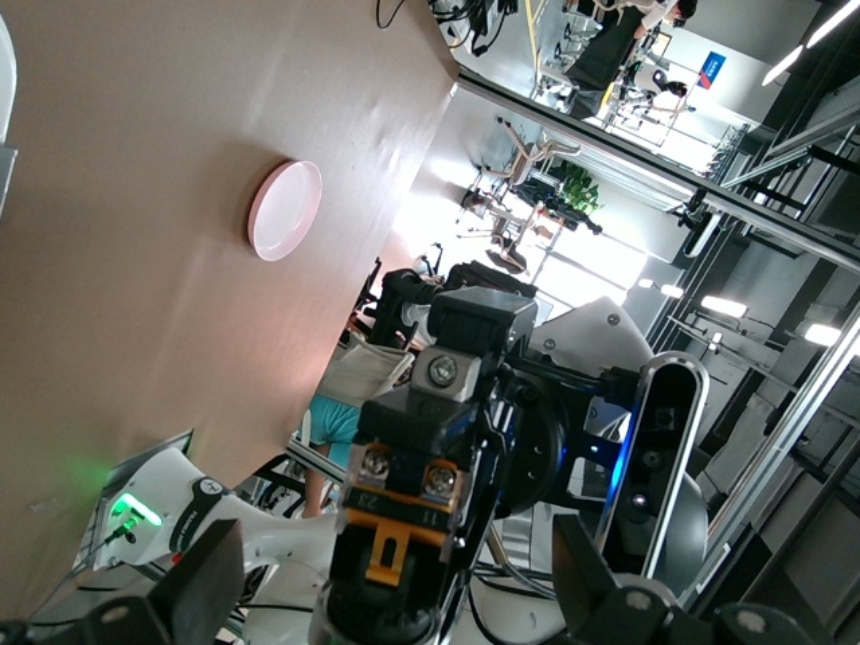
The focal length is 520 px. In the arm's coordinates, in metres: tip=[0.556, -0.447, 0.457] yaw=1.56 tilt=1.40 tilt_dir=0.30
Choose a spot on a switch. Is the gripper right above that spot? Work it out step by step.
Switch: pixel (405, 531)
Going straight down, the gripper lands at: (401, 525)
Error right in the image ≈ -0.002 m
Error up in the image ≈ -0.002 m
Image right, in the arm's axes = (cos(yaw), sin(yaw)) = (cos(1.56), sin(1.56)) = (0.011, 1.000)
Image up, in the arm's axes = (-sin(yaw), cos(yaw)) = (-1.000, 0.011)
Move = error right * image right + error up * image up = -0.002 * (0.011, 1.000) + (-0.002) * (-1.000, 0.011) = (0.002, -0.002) m
New position = tip + move = (0.556, -0.447) + (0.002, -0.002) = (0.558, -0.449) m
Length of the move = sqrt(0.002^2 + (-0.002)^2) = 0.003 m
Lined up (within 0.02 m)? 0.003 < 0.02, so yes
